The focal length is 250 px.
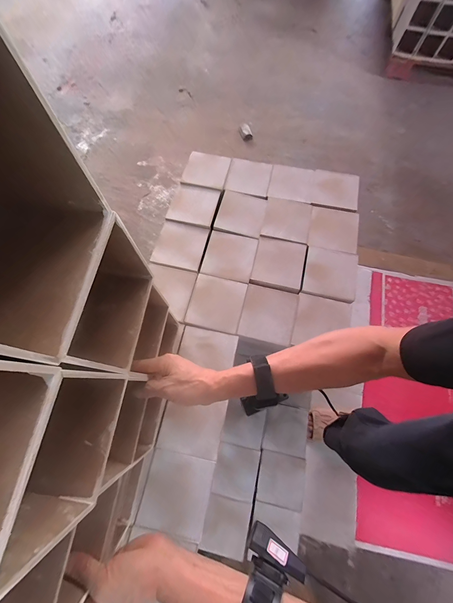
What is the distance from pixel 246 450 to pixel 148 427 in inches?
12.57

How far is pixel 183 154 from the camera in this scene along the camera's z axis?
55.51 inches

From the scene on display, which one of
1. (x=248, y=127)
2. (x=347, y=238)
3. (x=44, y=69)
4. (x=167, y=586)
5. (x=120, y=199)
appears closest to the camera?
(x=167, y=586)

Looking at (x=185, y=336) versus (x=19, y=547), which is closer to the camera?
(x=19, y=547)

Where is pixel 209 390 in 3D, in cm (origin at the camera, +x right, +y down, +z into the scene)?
(-2.2, 11.4, 31.9)

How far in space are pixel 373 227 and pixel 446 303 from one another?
494 millimetres

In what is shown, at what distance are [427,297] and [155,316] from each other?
1.145 metres

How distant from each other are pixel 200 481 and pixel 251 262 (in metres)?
0.421

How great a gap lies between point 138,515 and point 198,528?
0.100 metres

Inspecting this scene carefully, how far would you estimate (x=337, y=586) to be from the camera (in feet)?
2.633

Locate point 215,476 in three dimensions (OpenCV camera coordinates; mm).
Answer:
(-27, 428, 611)

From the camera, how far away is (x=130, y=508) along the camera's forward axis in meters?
0.406

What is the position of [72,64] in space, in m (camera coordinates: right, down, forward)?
(-1.080, -1.657, 1.747)

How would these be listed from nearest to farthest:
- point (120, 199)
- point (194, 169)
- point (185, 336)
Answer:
1. point (185, 336)
2. point (194, 169)
3. point (120, 199)

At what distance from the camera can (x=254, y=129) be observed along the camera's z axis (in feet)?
4.834

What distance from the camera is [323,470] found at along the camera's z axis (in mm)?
802

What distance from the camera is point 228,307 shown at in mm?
514

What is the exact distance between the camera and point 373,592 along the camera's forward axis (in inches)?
31.02

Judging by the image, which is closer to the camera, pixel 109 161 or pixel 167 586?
pixel 167 586

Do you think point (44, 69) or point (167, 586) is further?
point (44, 69)

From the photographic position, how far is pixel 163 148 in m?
1.445

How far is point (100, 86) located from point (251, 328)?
2.092 metres

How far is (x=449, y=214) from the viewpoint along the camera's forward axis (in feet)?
4.049
